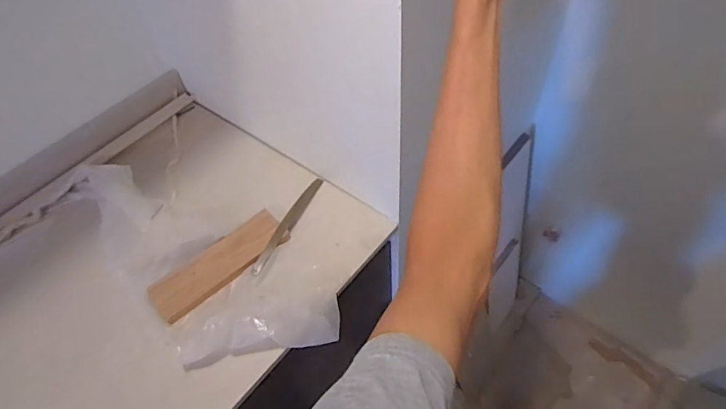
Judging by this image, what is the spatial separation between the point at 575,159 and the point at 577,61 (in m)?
0.293

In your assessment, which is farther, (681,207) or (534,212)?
(534,212)

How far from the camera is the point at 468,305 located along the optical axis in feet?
1.211

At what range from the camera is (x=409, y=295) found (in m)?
0.365

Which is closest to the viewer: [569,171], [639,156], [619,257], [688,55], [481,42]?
[481,42]

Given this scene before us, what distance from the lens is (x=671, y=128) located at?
1072mm

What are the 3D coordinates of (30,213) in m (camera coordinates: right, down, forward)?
(-0.623, 0.017, 0.884)

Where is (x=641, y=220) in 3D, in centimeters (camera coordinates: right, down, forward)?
(78.2, 4.4, 132.3)

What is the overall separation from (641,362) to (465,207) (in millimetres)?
1552

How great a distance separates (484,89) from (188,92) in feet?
2.812

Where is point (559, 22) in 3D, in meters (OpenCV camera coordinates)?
(0.430, -0.400, 1.036)

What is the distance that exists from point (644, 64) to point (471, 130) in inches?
33.24

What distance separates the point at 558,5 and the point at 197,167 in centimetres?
82.7

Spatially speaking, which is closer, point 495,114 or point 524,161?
point 495,114

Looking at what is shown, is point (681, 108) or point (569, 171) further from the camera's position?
point (569, 171)

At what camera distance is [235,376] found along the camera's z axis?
0.707 meters

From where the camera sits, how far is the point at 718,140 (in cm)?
103.3

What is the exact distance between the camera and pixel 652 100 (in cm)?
104.6

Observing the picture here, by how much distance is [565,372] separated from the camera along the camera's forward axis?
62.66 inches

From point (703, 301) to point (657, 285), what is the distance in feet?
0.400

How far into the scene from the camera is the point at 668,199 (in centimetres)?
123.1

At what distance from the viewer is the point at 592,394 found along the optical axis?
1.557 metres

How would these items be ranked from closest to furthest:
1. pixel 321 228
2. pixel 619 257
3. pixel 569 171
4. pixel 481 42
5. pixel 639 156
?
pixel 481 42
pixel 321 228
pixel 639 156
pixel 569 171
pixel 619 257
